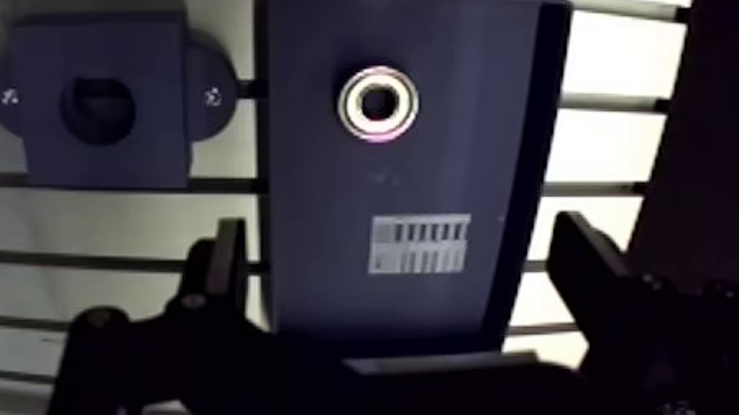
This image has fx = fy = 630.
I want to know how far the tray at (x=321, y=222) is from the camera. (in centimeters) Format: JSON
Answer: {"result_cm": 30.8}
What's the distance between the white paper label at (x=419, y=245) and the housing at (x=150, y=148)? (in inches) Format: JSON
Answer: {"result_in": 5.6}
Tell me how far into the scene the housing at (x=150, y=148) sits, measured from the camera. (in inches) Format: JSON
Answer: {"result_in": 10.6}
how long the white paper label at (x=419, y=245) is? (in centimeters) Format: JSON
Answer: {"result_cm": 5.1}
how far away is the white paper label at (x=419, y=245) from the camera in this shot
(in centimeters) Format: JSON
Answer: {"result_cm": 31.5}
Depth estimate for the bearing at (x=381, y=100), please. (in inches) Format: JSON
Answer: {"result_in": 10.9}
